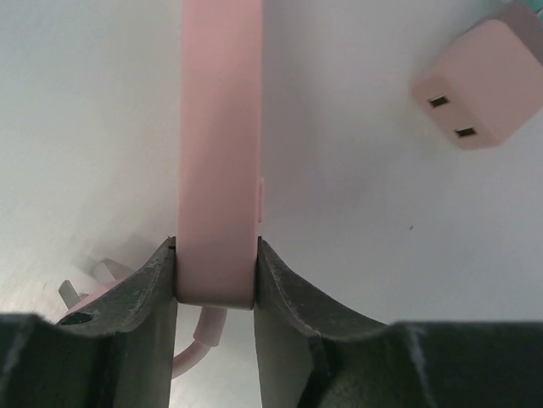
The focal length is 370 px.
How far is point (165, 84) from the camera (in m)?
0.160
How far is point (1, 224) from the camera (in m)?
0.157
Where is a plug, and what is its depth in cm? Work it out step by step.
Position in the image: (506, 68)
Edges: (459, 38), (530, 118)
Apparent size = sqrt((530 - 459)^2 + (118 - 38)^2) = 107 px
True size: about 4.3 cm
Depth = focal length * true size / apparent size = 370 * 4.3 / 107 = 14.9 cm
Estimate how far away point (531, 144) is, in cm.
17.2
